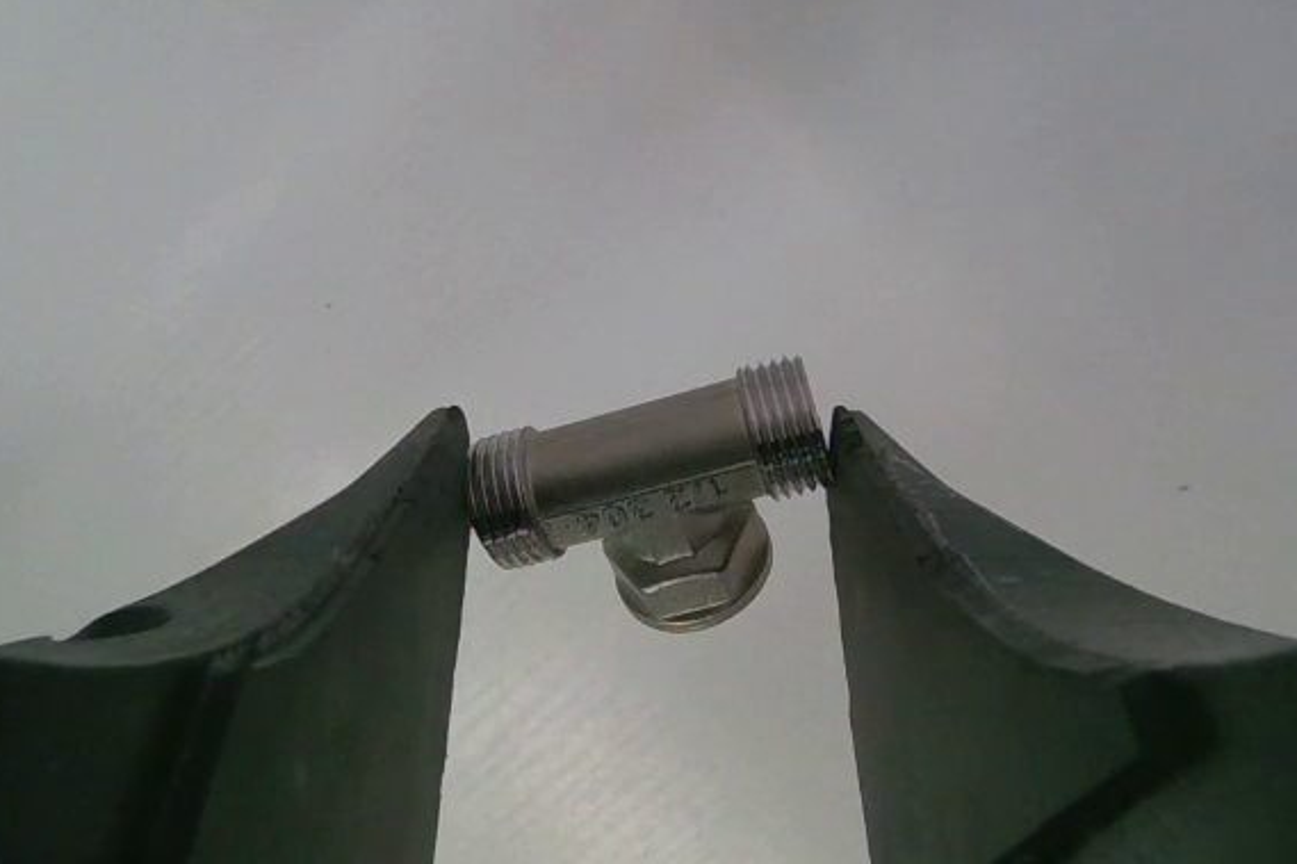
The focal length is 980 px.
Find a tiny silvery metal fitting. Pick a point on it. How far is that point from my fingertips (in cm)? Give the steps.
Where the fingertips would meet: at (653, 437), depth ≈ 14.9 cm
Tiny silvery metal fitting: at (648, 475), depth ≈ 13.4 cm
Forward = object depth - fingertip depth = 13.4 - 14.9 = -1.5 cm
Right of the fingertips ≈ -0.1 cm
Down from the fingertips ≈ 0.3 cm
Total distance = sqrt(forward^2 + right^2 + down^2) = sqrt((-1.5)^2 + (-0.1)^2 + 0.3^2) = 1.5 cm
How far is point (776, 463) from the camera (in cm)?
13.2
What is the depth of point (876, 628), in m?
0.110
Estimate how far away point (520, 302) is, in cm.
26.0
